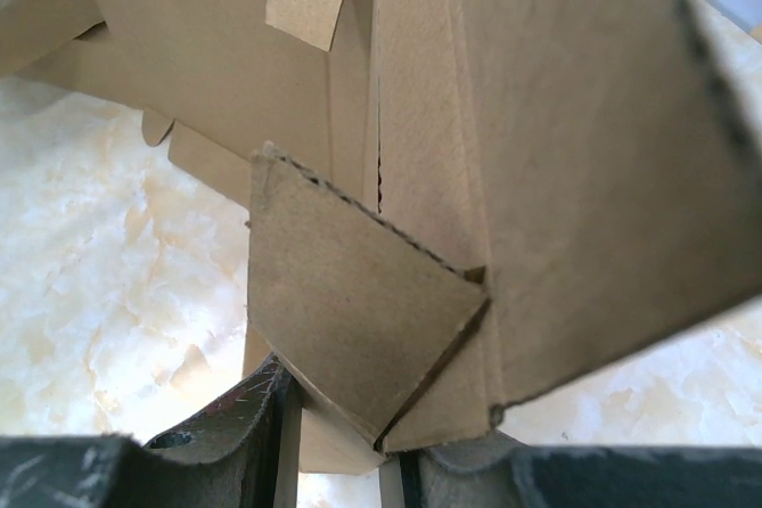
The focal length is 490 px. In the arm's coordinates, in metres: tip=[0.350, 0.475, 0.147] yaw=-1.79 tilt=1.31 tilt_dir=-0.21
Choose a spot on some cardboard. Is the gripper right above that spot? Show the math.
Cardboard: pixel (349, 329)
Spot straight below the gripper: (341, 344)
Offset right in the picture ≈ 0.003 m
Offset up in the picture ≈ -0.020 m (as if seen from straight overhead; perspective puts the point's pixel above the landing spot)
Picture right, in the arm's axes = (cos(yaw), sin(yaw)) = (cos(-1.79), sin(-1.79)) = (-0.217, -0.976)
Picture up, in the arm's axes = (-sin(yaw), cos(yaw)) = (0.976, -0.217)
Move = offset right × picture right + offset up × picture up = 0.003 × (-0.217, -0.976) + (-0.020) × (0.976, -0.217) = (-0.020, 0.001) m
Goal = tip + move = (0.350, 0.475) + (-0.020, 0.001) = (0.330, 0.476) m
Length of the move = √((-0.020)² + 0.001²) = 0.02002 m
Lined up (within 0.02 m)? 0.02002 ≥ 0.02, so no
